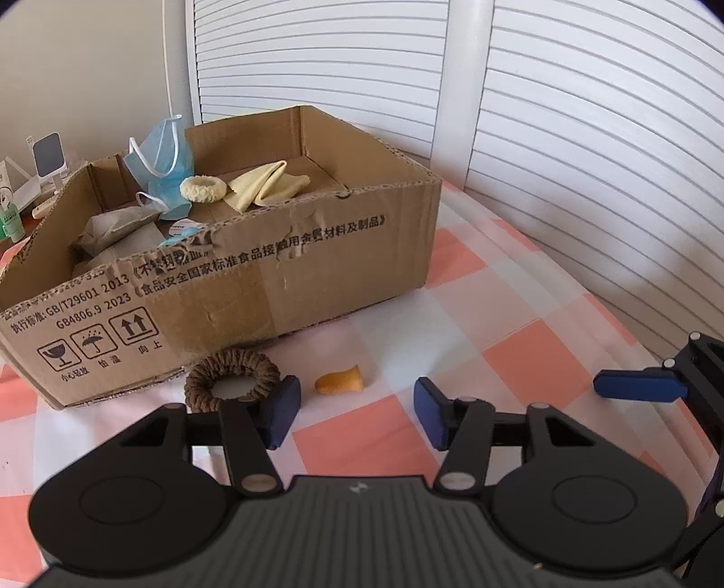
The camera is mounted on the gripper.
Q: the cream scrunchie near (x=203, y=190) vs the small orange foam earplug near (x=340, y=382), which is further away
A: cream scrunchie
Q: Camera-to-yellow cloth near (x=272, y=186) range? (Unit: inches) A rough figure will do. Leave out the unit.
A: 9
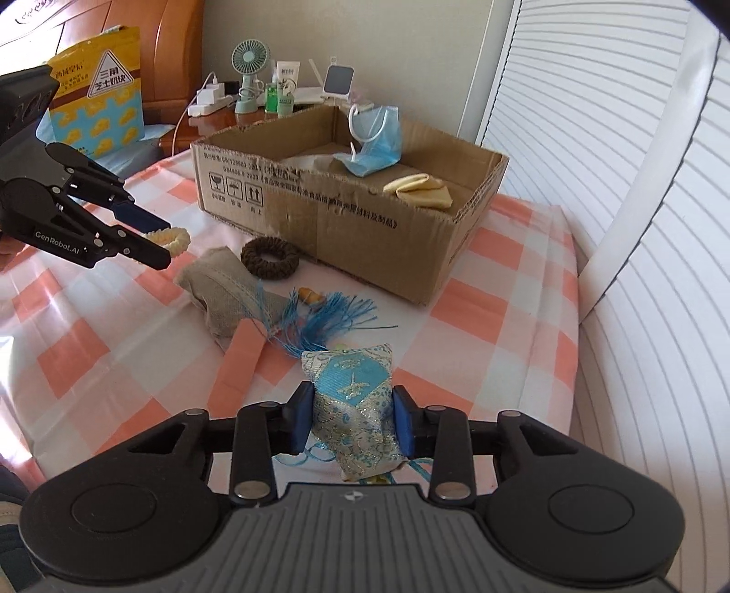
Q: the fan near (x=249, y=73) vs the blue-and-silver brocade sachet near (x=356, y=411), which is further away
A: fan
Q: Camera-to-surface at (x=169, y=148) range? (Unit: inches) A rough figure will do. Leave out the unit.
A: 25
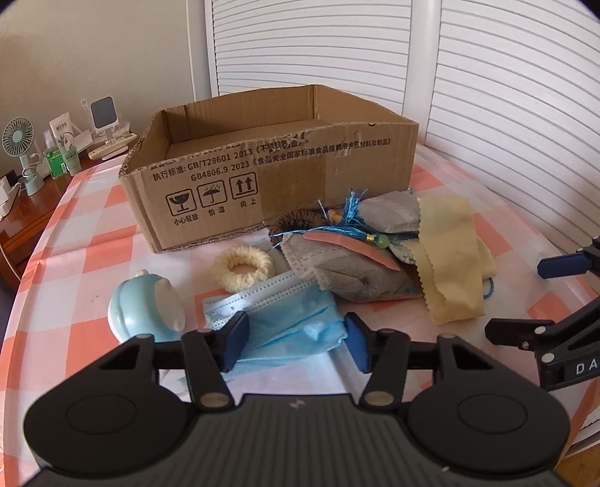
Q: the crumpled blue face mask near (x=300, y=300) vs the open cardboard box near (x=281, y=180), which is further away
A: open cardboard box
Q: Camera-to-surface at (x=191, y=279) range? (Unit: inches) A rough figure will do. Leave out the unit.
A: 7
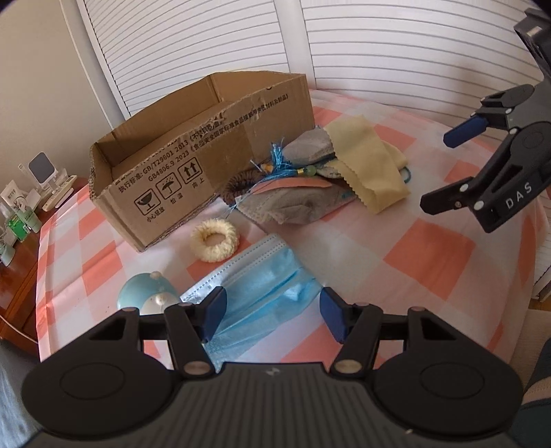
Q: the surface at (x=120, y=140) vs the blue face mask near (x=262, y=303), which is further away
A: surface at (x=120, y=140)
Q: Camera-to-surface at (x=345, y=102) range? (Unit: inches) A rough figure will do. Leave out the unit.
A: 13
